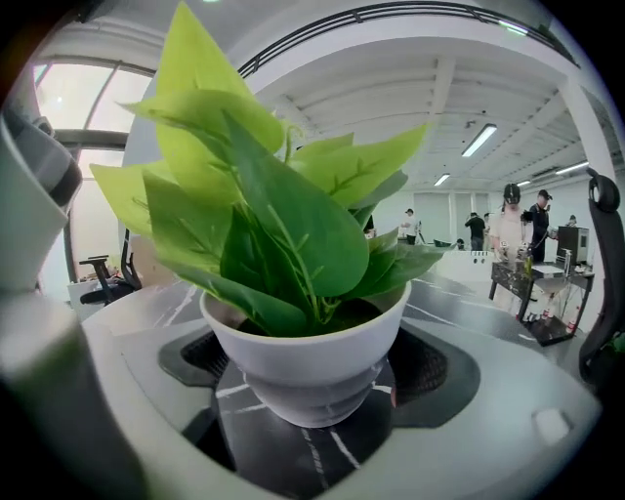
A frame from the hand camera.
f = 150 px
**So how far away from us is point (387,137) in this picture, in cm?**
228.2 centimeters

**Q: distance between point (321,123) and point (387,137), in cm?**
133.6 centimeters

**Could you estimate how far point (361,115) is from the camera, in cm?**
176.7 centimeters

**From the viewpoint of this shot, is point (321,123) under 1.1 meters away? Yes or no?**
No

